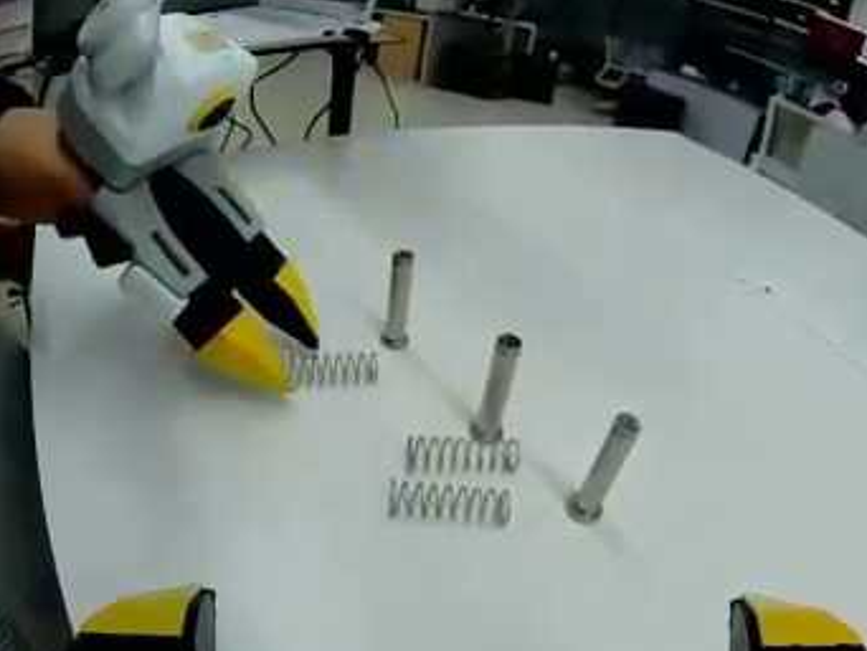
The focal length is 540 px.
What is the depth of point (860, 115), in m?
2.30
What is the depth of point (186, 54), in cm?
16.7
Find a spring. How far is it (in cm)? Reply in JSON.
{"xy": [417, 500], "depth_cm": 23.1}
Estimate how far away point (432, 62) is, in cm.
427.9
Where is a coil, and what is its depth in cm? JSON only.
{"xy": [315, 371], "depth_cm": 28.7}
